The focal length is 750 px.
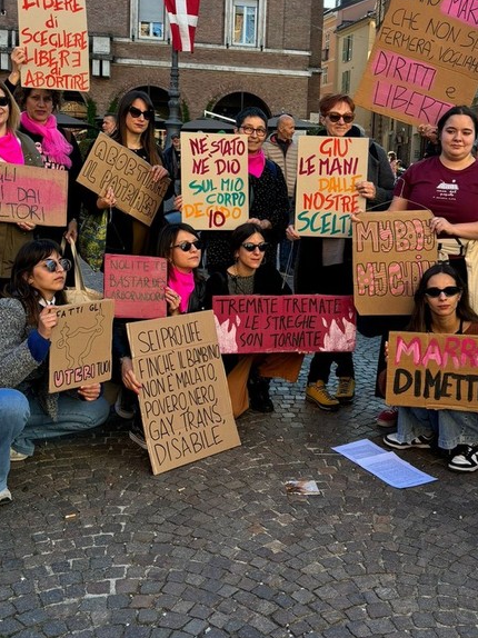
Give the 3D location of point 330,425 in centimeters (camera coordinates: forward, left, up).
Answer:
(514, -63, -72)

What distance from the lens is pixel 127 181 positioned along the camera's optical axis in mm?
4992

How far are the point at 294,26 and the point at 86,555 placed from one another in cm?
2898

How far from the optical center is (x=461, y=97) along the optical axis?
16.7 ft

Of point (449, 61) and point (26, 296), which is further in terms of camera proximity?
point (449, 61)

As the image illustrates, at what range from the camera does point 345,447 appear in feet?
15.5

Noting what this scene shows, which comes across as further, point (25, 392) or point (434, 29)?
point (434, 29)

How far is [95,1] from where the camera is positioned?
91.9 feet

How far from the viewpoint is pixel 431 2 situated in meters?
5.02

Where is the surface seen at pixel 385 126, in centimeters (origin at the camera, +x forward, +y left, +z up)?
(5039, -1006, 1328)

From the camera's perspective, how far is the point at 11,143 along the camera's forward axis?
457 cm

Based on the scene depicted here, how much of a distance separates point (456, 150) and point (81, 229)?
2.56m

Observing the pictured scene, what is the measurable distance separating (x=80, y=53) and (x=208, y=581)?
12.2 ft

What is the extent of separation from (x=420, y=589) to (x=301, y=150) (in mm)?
2756

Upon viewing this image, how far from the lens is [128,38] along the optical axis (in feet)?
93.2

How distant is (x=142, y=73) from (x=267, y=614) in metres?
28.2

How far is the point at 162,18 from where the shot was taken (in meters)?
28.5

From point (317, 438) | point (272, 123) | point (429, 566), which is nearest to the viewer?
point (429, 566)

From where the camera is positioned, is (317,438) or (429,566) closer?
(429,566)

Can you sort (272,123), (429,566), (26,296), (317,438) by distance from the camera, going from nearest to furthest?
(429,566), (26,296), (317,438), (272,123)

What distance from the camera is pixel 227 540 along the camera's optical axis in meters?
3.61

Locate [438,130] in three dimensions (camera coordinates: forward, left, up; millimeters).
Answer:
(4623, -1265, 1194)

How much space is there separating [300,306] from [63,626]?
8.48ft
